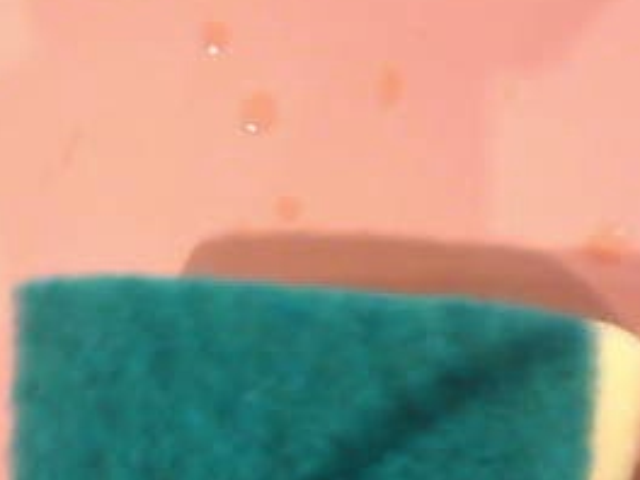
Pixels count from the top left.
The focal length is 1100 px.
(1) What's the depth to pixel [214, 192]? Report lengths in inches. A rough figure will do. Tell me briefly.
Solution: Looking through the camera, pixel [214, 192] is about 6 inches away.
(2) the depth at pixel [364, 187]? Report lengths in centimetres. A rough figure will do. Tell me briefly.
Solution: From the lens, pixel [364, 187] is about 15 centimetres away.
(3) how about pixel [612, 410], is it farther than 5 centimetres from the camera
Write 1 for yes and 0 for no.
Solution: 1
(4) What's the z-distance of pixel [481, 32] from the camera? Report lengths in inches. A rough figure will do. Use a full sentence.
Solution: From the viewpoint of this photo, pixel [481, 32] is 6 inches away.
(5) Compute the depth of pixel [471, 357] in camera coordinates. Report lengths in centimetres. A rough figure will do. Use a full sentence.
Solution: In this image, the depth of pixel [471, 357] is roughly 12 centimetres.
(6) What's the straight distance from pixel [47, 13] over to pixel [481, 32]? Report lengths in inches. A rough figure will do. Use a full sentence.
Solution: The vector from pixel [47, 13] to pixel [481, 32] has a length of 3 inches.
